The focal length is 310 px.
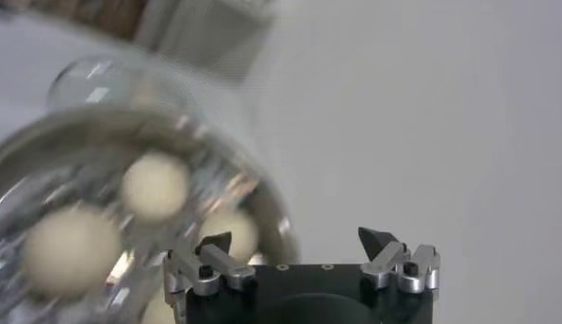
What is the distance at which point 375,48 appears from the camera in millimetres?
591

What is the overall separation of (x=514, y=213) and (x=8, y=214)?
1.828ft

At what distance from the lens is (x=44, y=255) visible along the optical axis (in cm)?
26.0

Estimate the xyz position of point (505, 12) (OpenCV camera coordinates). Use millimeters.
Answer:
(316, -209, 431)

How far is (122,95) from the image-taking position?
64.1 cm

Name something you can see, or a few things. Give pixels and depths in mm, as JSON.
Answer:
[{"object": "baozi", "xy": [156, 185], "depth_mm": 349}, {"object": "cover", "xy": [102, 80], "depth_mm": 634}]

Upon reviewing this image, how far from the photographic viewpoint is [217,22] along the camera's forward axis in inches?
45.20

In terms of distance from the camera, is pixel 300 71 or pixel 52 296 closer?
pixel 52 296

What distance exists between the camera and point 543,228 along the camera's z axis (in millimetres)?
365

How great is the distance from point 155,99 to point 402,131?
1.697ft

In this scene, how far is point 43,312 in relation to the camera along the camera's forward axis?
0.842 feet

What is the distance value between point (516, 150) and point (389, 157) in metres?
0.180

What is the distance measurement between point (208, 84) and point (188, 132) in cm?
49.5

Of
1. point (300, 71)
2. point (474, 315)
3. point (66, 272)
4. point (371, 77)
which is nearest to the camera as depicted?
point (66, 272)

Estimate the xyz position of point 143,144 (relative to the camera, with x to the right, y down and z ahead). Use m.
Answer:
(-0.170, -0.022, 0.386)

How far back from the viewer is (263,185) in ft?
1.341

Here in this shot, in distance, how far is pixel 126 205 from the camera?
0.345 metres

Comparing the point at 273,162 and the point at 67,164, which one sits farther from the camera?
the point at 273,162
